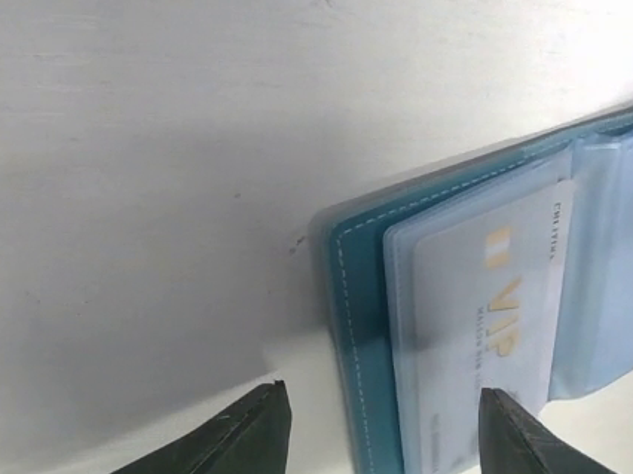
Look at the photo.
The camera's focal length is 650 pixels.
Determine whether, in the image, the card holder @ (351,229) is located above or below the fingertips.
The card holder @ (351,229) appears above the fingertips in the image.
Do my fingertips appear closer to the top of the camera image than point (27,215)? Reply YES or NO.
NO.
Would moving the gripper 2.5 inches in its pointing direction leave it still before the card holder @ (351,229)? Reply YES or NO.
NO
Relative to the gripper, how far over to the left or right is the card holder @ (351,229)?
Measured left/right from the fingertips, the card holder @ (351,229) sits 0.3 inches to the left.
